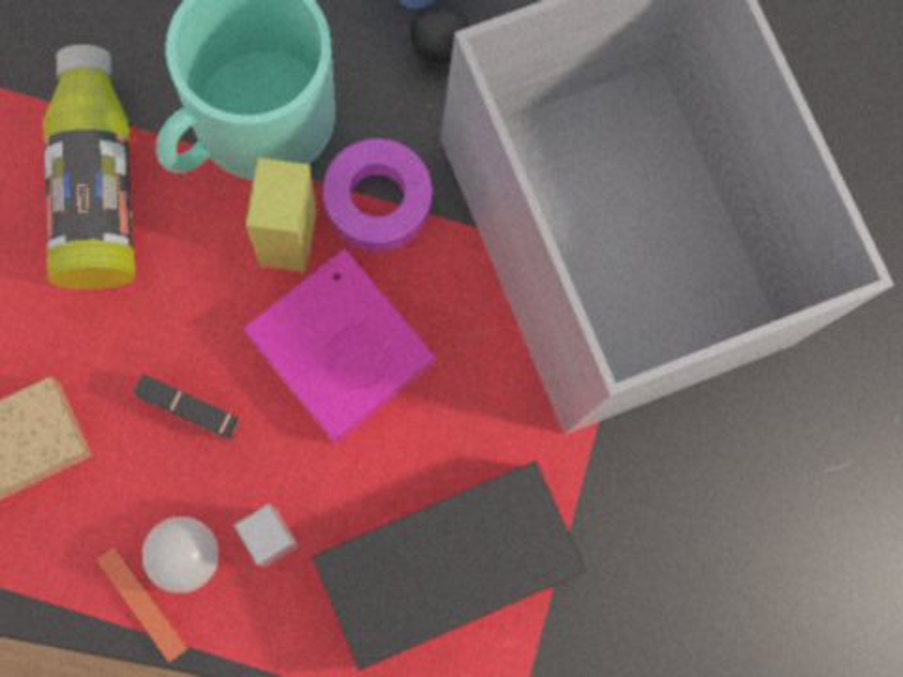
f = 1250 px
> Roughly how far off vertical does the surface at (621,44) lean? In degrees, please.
0
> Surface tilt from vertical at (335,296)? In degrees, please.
90
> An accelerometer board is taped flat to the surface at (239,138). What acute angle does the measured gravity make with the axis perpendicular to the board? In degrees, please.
90
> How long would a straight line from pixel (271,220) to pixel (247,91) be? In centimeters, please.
13
